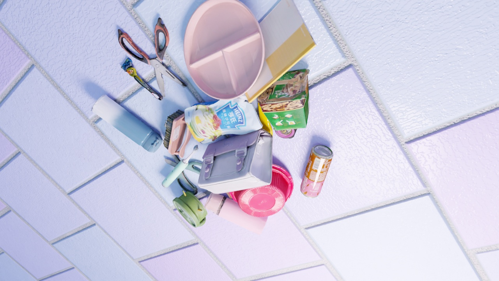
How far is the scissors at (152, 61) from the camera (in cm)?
94.5
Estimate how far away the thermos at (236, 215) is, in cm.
114.3
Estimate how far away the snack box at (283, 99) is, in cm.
85.1
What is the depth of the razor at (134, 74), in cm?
99.4
